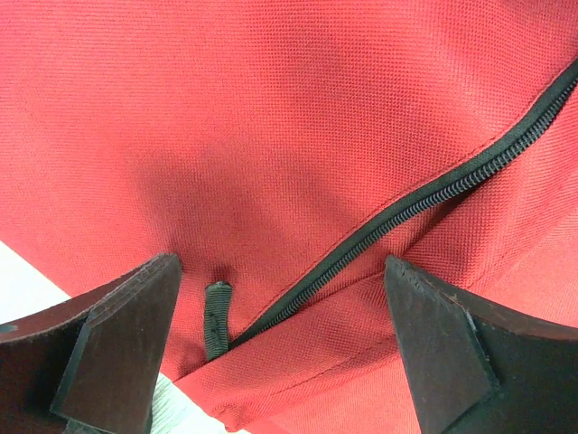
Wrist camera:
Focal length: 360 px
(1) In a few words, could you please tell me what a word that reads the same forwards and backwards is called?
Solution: A palindrome
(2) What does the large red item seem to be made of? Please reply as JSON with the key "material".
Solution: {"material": "woven fabric"}
(3) 30 centimeters: is the red fabric located at (289, 108) farther than that from the camera? Answer in JSON.
Solution: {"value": false}
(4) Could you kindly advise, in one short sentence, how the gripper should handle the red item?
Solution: Grip it gently and avoid snagging or pulling hard on its seams.
(5) Quick one: depth of point (193, 325)? Answer in centimetres. Answer in JSON.
Solution: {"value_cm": 15.9}
(6) What's the range from the camera to point (495, 146)? Answer in centimetres. Answer in JSON.
Solution: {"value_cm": 11.7}
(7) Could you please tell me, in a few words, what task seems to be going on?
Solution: Handling a zippered item
(8) I'd like the distance from the camera to point (413, 394). Answer in centimetres. Answer in JSON.
Solution: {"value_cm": 11.8}
